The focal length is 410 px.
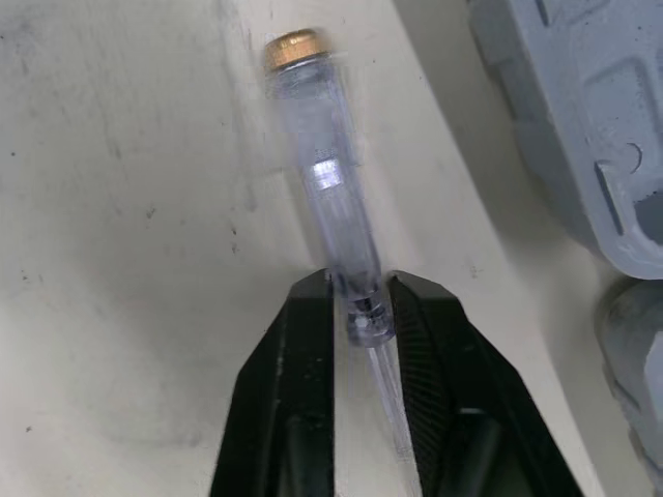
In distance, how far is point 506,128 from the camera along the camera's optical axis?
0.089 meters

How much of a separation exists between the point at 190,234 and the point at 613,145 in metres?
0.097

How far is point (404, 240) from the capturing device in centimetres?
9.7

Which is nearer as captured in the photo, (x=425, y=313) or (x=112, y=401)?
(x=425, y=313)

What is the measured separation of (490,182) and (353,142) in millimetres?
33

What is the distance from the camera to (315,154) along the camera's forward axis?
91 millimetres

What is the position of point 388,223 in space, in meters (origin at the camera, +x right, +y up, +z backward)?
(0.013, 0.007, -0.095)

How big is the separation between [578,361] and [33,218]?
14.0 centimetres

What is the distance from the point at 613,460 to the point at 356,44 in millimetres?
133

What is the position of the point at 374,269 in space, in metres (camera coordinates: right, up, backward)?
(0.010, -0.004, -0.099)

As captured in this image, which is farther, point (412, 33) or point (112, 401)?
point (112, 401)

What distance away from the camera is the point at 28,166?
0.089 m

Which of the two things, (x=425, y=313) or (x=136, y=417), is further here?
(x=136, y=417)

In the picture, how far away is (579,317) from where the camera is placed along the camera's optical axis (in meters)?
0.103

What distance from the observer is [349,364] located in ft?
0.345

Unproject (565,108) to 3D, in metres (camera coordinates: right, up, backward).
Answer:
(0.041, 0.026, -0.070)

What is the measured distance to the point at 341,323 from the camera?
0.101 meters

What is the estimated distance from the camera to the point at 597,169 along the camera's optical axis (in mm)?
74

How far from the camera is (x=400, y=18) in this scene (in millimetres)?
83

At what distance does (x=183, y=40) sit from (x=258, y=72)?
0.016m

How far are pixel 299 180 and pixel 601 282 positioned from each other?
3.13 inches
